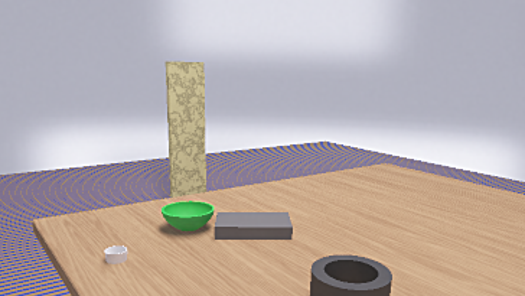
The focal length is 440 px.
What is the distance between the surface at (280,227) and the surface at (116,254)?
0.303 m.
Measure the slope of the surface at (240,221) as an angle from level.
2 degrees.
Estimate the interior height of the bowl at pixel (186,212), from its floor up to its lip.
0.040 m.
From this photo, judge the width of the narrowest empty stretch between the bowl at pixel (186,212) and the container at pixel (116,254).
0.118 m.
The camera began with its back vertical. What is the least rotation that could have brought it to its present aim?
10 degrees.
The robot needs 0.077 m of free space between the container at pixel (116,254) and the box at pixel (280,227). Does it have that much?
Yes.
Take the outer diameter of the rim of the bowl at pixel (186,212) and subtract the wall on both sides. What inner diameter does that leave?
0.097 m.
